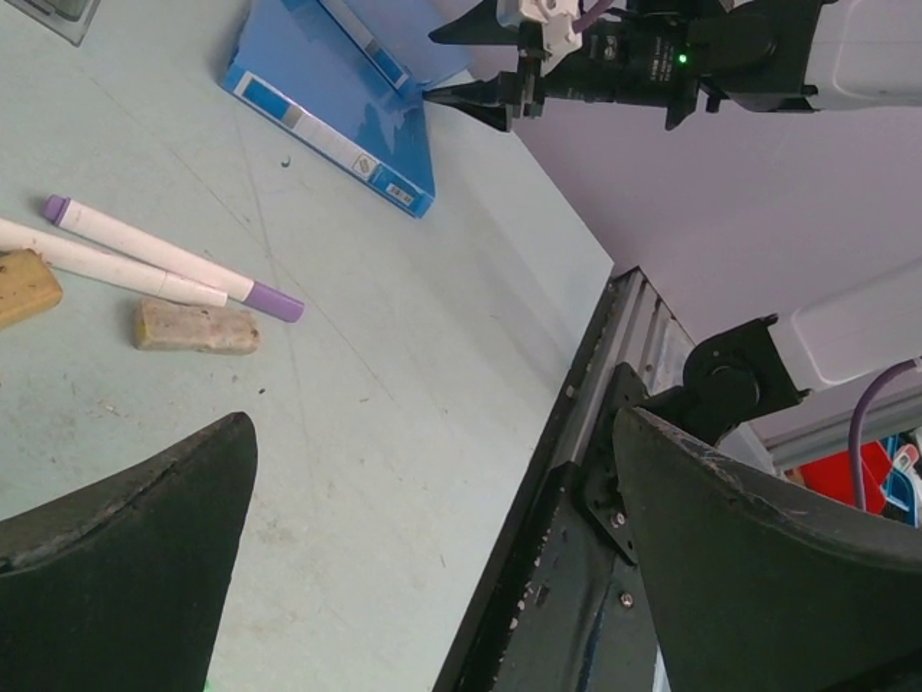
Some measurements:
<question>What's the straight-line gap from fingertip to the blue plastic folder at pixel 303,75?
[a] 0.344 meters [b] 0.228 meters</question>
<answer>a</answer>
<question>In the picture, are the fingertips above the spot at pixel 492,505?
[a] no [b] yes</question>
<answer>b</answer>
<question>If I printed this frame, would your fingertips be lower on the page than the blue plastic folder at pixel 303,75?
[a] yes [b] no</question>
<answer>a</answer>
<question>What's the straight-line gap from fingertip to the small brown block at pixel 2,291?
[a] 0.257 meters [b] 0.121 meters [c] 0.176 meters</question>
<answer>c</answer>
